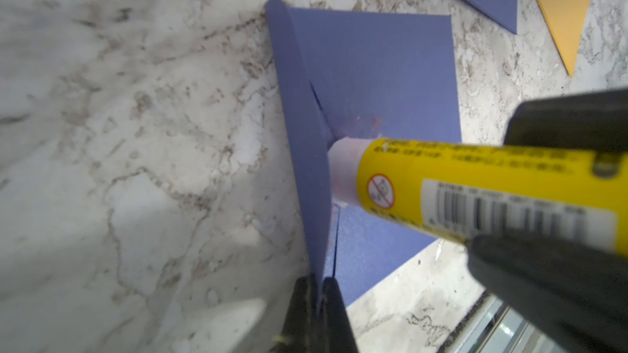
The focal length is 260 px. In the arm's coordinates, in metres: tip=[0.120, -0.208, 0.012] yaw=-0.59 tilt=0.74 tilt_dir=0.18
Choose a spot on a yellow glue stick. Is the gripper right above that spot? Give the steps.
Yellow glue stick: pixel (603, 200)
Spot straight below the gripper: (308, 286)
Error right in the image ≈ 0.011 m
Error up in the image ≈ 0.040 m
Image right, in the arm's axes = (cos(yaw), sin(yaw)) = (cos(-0.59), sin(-0.59)) = (0.831, -0.556)
Image up, in the arm's axes = (-sin(yaw), cos(yaw)) = (0.556, 0.831)
Move = error right * image right + error up * image up = 0.011 * (0.831, -0.556) + 0.040 * (0.556, 0.831) = (0.031, 0.027) m
Goal = tip + move = (0.120, -0.208) + (0.031, 0.027) = (0.151, -0.181) m
Distance to move = sqrt(0.031^2 + 0.027^2) = 0.041 m
Lined up (within 0.02 m)? 0.041 >= 0.02, so no
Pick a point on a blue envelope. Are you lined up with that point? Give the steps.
Blue envelope: pixel (366, 68)
Spot straight below the gripper: (308, 286)
Error right in the image ≈ 0.025 m
Error up in the image ≈ 0.077 m
Image right, in the arm's axes = (cos(yaw), sin(yaw)) = (cos(-0.59), sin(-0.59)) = (0.831, -0.556)
Image up, in the arm's axes = (-sin(yaw), cos(yaw)) = (0.556, 0.831)
Move = error right * image right + error up * image up = 0.025 * (0.831, -0.556) + 0.077 * (0.556, 0.831) = (0.064, 0.050) m
Goal = tip + move = (0.120, -0.208) + (0.064, 0.050) = (0.184, -0.158) m
Distance to move = sqrt(0.064^2 + 0.050^2) = 0.081 m
Lined up (within 0.02 m)? 0.081 >= 0.02, so no
